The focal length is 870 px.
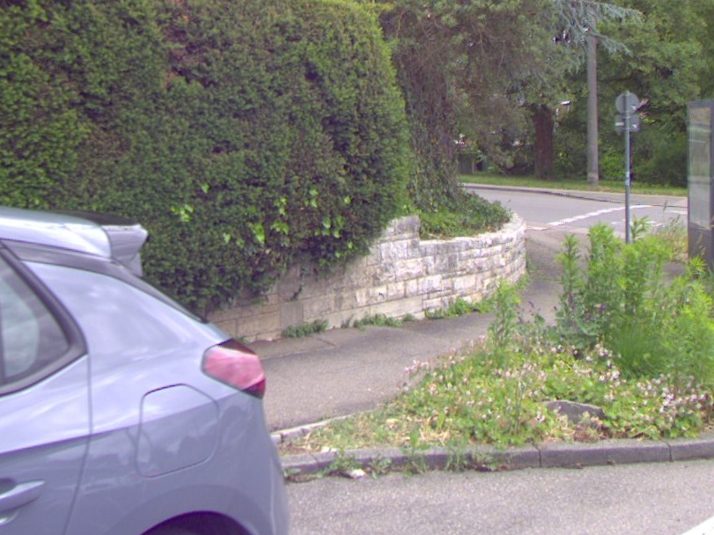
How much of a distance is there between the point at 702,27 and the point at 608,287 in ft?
112

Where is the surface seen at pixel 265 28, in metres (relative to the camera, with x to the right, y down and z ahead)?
(-0.68, -1.72, 6.41)

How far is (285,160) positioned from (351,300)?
1.84 metres

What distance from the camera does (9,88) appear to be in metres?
4.88

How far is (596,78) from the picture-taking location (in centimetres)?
3224

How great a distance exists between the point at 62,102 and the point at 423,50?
6359 millimetres

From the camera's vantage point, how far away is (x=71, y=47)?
519cm

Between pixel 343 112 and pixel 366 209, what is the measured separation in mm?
931

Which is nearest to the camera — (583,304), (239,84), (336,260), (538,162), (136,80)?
(136,80)

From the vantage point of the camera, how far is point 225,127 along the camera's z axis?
6187mm

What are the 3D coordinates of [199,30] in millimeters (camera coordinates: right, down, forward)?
(-1101, -1603, 5957)

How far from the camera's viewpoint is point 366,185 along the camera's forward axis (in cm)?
775

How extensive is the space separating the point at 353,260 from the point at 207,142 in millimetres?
2327

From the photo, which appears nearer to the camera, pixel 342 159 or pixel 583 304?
pixel 583 304

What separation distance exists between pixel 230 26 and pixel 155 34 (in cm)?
68

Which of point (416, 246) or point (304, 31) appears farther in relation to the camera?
point (416, 246)

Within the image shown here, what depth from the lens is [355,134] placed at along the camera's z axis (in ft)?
24.5

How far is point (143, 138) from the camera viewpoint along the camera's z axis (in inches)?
224

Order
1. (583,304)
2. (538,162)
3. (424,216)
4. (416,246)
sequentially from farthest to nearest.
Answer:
(538,162) > (424,216) > (416,246) > (583,304)

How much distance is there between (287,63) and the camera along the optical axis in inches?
261

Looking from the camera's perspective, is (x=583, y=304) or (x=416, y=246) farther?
(x=416, y=246)

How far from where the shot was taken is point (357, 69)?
290 inches

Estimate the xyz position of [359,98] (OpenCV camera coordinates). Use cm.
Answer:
(2, -139, 747)
